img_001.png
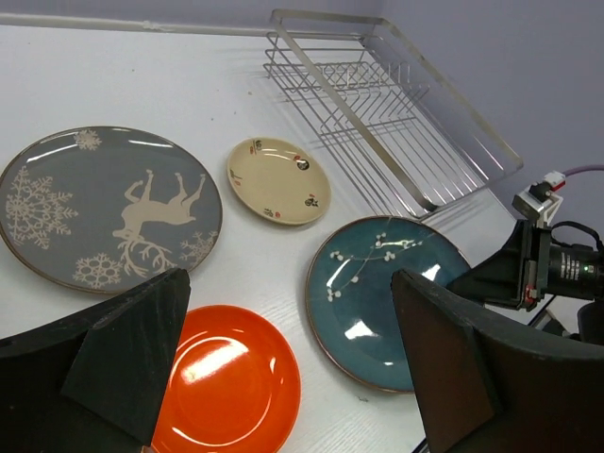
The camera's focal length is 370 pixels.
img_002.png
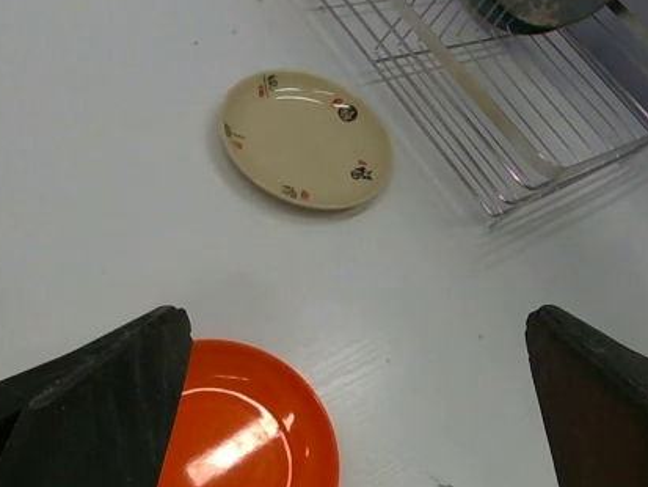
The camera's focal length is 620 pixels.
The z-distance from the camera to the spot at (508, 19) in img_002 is 69 centimeters.
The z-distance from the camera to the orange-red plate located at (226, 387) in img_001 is 34 centimeters.
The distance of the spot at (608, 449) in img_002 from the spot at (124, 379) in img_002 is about 8 centimeters.
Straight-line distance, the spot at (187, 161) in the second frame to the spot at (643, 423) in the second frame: 44 centimeters.
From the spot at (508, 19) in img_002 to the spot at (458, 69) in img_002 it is 26 centimeters.
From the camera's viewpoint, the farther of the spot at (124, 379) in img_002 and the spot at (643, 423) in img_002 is the spot at (124, 379) in img_002.
